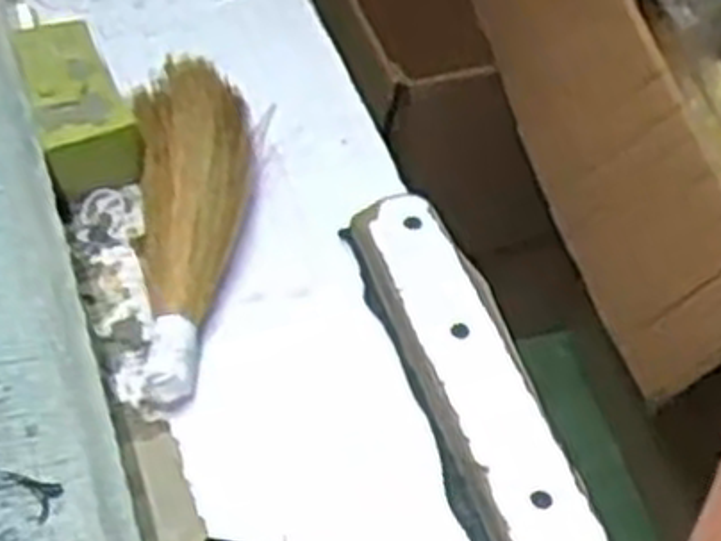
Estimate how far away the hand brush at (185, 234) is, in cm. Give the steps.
Edges: (192, 56), (176, 410)
Physical span across the view ~ 15.4 cm
Span in the image = sqrt((192 - 176)**2 + (410 - 56)**2) = 354 px
Focal length ~ 1290 px
Depth = focal length * physical span / span in the image = 1290 * 15.4 / 354 = 56.1 cm
